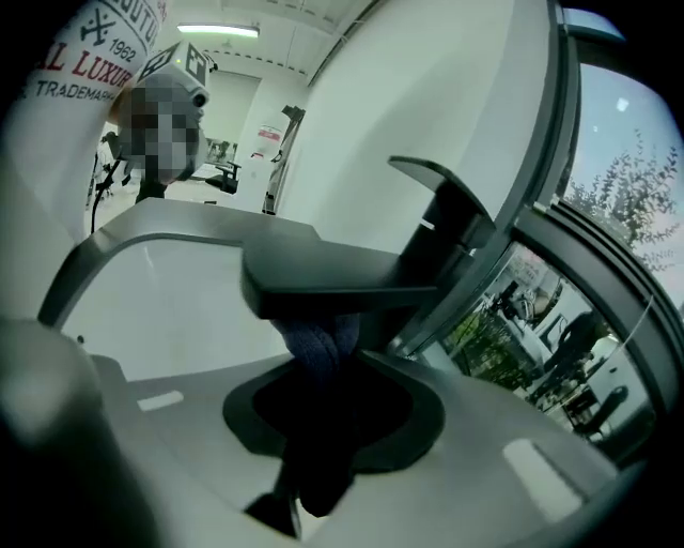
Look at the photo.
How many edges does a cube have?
A cube has 12 edges.

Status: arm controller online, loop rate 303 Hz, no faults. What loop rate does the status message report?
303 Hz

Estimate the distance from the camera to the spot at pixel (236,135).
Close to 267.5 centimetres.

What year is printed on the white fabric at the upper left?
1962

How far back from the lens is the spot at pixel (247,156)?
124.0 centimetres or so.

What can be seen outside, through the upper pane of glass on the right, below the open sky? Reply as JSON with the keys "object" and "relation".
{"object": "leafy branches", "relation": "below the open sky"}

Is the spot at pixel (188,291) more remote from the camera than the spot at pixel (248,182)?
no

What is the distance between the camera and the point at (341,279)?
6.3 centimetres or so.

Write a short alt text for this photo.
A fisheye view from a gripper camera shows a bright room with white walls and dark-framed glass on the right.

